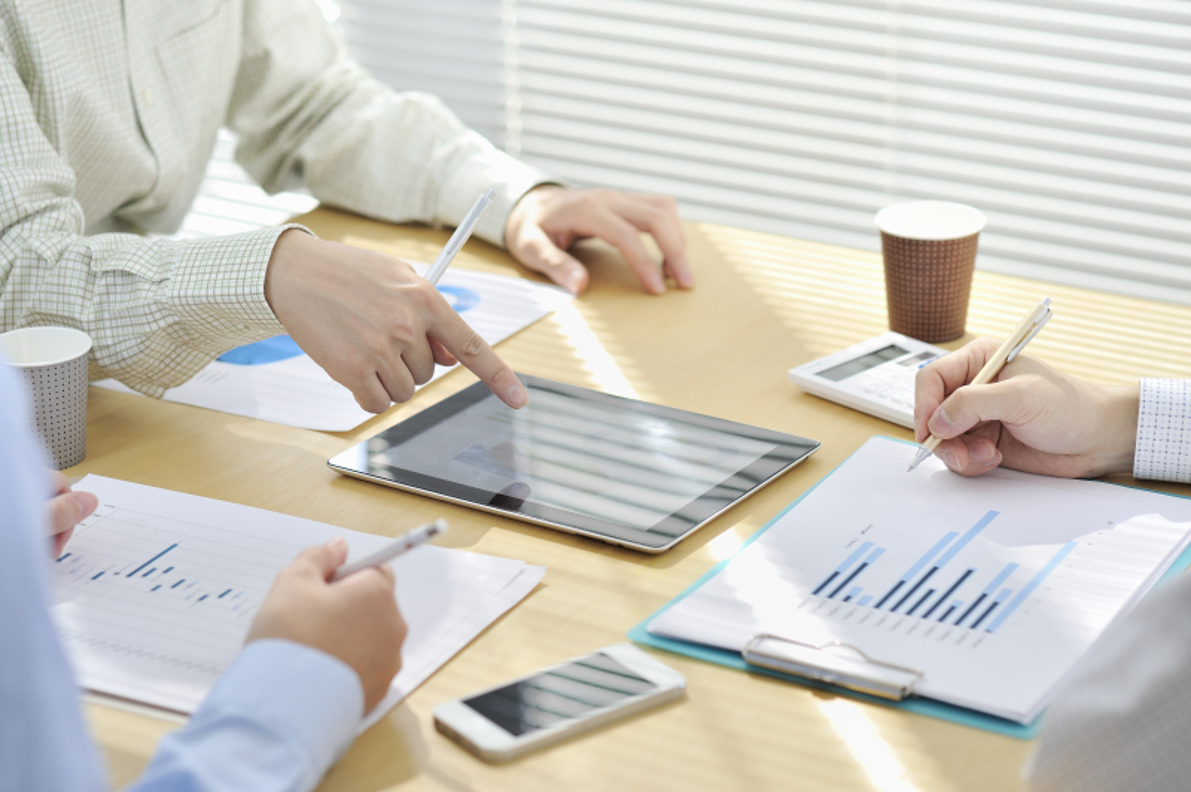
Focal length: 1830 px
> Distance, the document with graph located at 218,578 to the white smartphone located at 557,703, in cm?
21.9 centimetres.
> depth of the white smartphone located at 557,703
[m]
0.907 metres.
